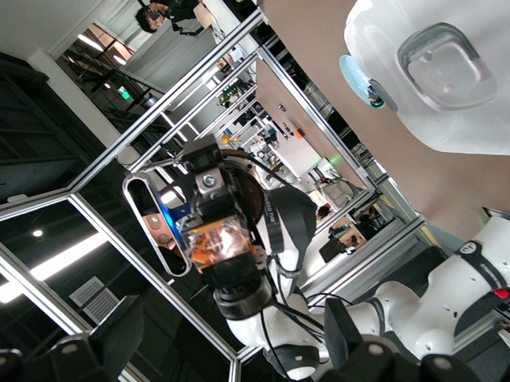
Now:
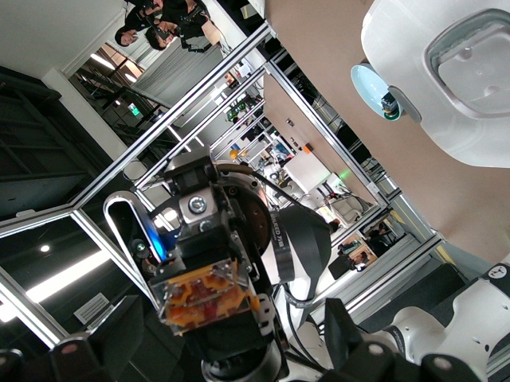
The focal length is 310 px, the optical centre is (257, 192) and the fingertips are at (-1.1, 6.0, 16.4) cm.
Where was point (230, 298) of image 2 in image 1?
[236, 243]
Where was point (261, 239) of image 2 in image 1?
[256, 212]
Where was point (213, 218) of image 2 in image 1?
[222, 190]
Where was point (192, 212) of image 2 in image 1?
[205, 185]
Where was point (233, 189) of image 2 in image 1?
[232, 170]
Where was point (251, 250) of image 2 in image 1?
[248, 218]
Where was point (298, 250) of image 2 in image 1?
[287, 225]
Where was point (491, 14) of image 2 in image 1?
[443, 27]
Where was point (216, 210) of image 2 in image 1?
[223, 184]
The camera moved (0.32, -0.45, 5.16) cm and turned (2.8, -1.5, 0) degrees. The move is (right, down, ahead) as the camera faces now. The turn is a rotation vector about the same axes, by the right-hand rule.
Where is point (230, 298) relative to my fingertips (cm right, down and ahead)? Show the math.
Same point in image 1: (236, 243)
Lens distortion: small
Without the rotation = (236, 243) rotated by (-2.8, 1.5, 0) degrees = (244, 259)
Disparity in y = 259 - 298 = -39 px
Pixels from centre = 259 - 192 = 67 px
Depth = (focal length * move down - pixels from centre * move ahead) / disparity = (310 * (-0.45) - 67 * 5.16) / (-39) = (-139.5 - 345.72) / (-39) = -485.22 / (-39) = 12.4 cm
Right of the camera = (x - centre x) * depth / focal length = (230 - 257) * 12.4 / 310 = -1.1 cm
Down from the camera = (y - centre y) * depth / focal length = (298 - 192) * 12.4 / 310 = 4.2 cm
From the fingertips = (right, down, depth) - fingertips = (-1.1, 4.2, 12.4) - (-1.1, 6.0, 16.4) = (0.0, -1.8, -4.0) cm
Would the fingertips close on that exact spot? no
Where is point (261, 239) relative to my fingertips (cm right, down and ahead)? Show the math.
Same point in image 1: (256, 212)
Lens distortion: small
Without the rotation = (256, 212) rotated by (-2.8, 1.5, 0) degrees = (264, 227)
Disparity in y = 227 - 239 = -12 px
Pixels from centre = 227 - 192 = 35 px
Depth = (focal length * move down - pixels from centre * move ahead) / disparity = (310 * (-0.45) - 35 * 5.16) / (-12) = (-139.5 - 180.6) / (-12) = -320.1 / (-12) = 26.7 cm
Right of the camera = (x - centre x) * depth / focal length = (261 - 257) * 26.7 / 310 = 0.3 cm
Down from the camera = (y - centre y) * depth / focal length = (239 - 192) * 26.7 / 310 = 4.0 cm
From the fingertips = (right, down, depth) - fingertips = (0.3, 4.0, 26.7) - (-1.1, 6.0, 16.4) = (1.4, -2.0, 10.3) cm
Would the fingertips close on that exact spot? no
